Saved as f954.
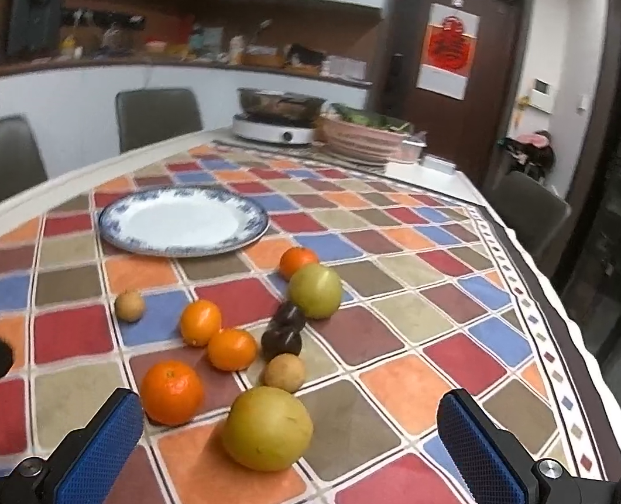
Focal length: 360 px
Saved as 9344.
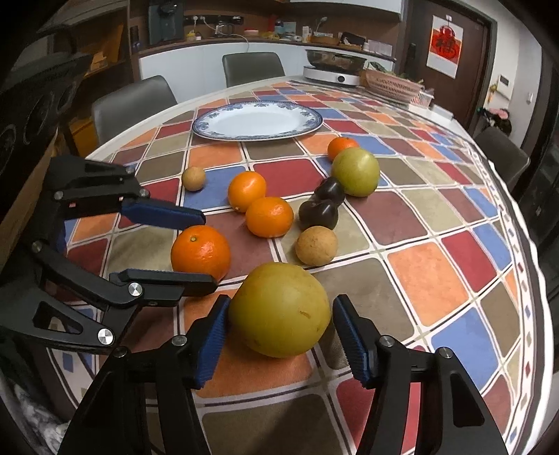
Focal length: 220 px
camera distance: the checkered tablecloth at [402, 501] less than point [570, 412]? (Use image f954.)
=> Yes.
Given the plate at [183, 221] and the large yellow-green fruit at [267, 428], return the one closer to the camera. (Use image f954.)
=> The large yellow-green fruit is closer to the camera.
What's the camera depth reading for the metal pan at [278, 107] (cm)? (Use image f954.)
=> Roughly 91.3 cm from the viewpoint.
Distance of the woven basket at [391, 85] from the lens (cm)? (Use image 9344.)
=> It's about 53.8 cm away.
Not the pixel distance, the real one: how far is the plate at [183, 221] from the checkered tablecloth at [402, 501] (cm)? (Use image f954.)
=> Straight line: 39.7 cm.
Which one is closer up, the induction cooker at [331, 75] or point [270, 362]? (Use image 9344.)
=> point [270, 362]
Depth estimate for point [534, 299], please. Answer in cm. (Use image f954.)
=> The depth is 44.5 cm.
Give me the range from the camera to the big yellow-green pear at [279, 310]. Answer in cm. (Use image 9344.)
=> Looks like 8.3 cm.
